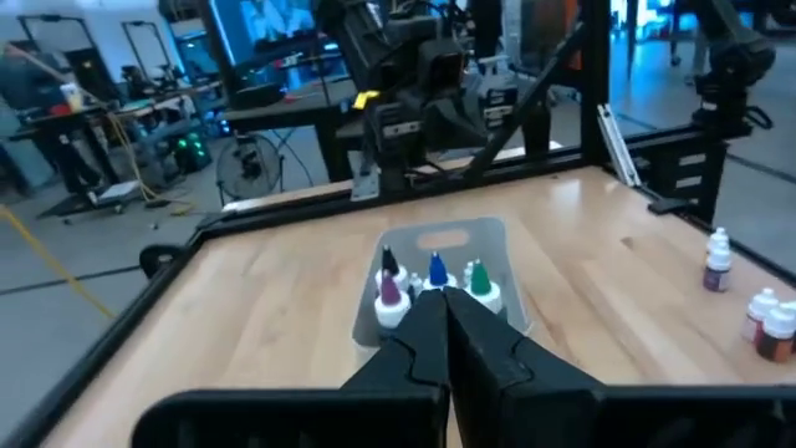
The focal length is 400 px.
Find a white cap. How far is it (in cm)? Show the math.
Pixel: (764, 303)
Endpoints: (751, 315), (773, 293)
Size in pixels = sqrt((773 - 751)**2 + (315 - 293)**2) = 31 px
True size ~ 2.6 cm
Distance from the camera = focal length * true size / size in pixels = 400 * 2.6 / 31 = 33.5 cm
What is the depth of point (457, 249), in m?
0.459
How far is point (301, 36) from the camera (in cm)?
138.1
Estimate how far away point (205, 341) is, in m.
0.470
